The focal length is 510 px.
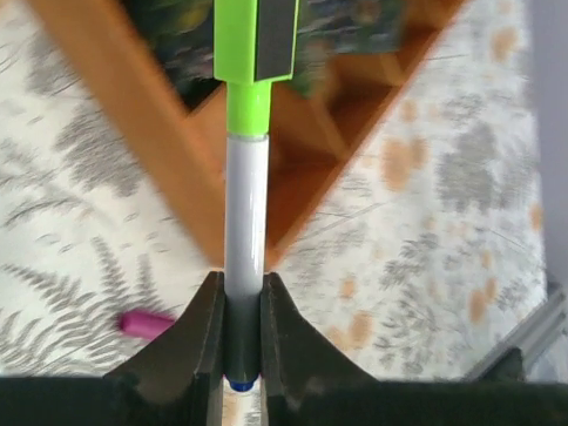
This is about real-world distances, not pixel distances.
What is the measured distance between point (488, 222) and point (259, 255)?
20.69 inches

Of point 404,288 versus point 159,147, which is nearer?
point 159,147

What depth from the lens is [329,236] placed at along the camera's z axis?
37.1 cm

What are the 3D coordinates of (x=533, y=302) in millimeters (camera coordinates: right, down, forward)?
(337, 121, 703)

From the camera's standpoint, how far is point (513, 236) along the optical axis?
2.112 ft

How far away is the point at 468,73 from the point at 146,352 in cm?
54.0

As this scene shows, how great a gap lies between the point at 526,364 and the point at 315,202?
20.52 inches

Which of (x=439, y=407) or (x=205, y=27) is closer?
(x=439, y=407)

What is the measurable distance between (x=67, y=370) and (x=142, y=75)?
0.14 m

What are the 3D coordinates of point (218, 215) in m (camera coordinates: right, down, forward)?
(-0.032, 0.001, 0.247)

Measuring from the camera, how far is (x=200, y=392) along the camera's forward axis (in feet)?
0.21

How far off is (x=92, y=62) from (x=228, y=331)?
15.5 cm

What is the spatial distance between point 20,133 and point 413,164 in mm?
340

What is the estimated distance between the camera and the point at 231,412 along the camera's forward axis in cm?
30.2

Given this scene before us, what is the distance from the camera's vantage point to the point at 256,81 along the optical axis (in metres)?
0.09

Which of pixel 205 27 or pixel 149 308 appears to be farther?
pixel 149 308

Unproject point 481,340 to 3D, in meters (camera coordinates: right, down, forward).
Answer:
(0.220, 0.143, 0.576)

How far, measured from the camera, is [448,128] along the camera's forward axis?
0.51m

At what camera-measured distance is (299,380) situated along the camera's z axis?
2.89 inches

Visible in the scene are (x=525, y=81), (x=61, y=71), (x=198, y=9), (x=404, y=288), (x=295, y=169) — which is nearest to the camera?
(x=198, y=9)

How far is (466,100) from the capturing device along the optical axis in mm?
545

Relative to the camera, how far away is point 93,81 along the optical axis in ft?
0.74

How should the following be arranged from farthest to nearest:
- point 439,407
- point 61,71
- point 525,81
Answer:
point 525,81 → point 61,71 → point 439,407
